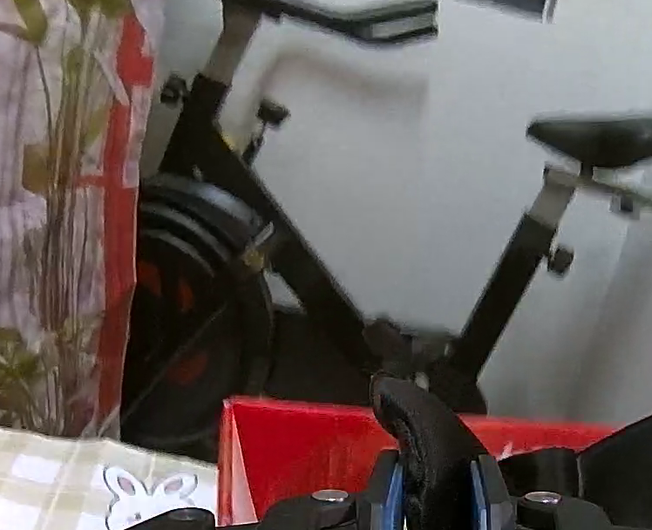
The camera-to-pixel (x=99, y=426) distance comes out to 100.8 cm.
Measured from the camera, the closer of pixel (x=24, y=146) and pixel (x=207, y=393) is pixel (x=24, y=146).
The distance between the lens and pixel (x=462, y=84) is 125.4 cm.
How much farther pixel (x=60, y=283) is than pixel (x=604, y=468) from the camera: 60.5 cm.
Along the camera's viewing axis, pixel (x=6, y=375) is 71.5 cm out.
